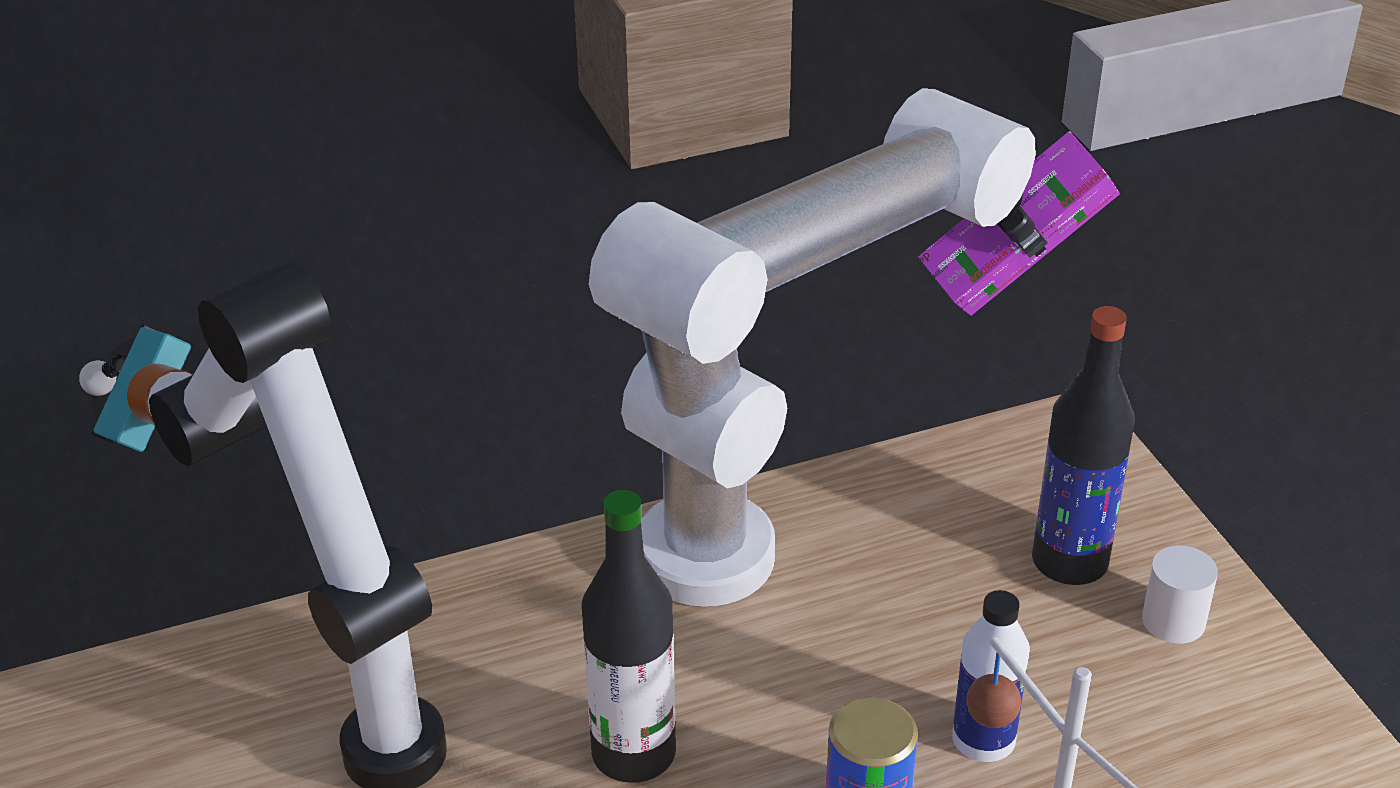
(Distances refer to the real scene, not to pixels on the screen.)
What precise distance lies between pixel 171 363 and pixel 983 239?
0.874 m

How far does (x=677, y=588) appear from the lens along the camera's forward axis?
183.4 cm

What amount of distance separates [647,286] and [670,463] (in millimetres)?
239

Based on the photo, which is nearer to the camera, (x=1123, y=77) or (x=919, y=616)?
(x=919, y=616)

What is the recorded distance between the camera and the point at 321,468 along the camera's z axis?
1506mm

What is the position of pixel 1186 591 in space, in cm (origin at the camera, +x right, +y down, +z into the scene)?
(44.9, 18.2, 176.0)

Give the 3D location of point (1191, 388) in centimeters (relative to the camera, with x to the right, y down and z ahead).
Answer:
(83.6, -0.9, 324.2)

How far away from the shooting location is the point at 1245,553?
2.934 metres

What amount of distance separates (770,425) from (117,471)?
1.679 m

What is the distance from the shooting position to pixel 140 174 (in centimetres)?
378.3

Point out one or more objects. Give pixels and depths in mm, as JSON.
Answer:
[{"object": "bottle", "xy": [629, 653], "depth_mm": 1576}]

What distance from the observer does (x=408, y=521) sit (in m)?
3.004

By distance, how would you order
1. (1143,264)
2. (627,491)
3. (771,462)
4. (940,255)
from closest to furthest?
(627,491)
(940,255)
(771,462)
(1143,264)

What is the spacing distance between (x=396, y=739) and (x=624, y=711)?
0.204 meters

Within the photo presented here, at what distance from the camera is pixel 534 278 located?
3.502 meters

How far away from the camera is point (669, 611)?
5.194ft

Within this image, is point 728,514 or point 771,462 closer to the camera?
point 728,514

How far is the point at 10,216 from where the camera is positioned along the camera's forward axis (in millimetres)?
3672
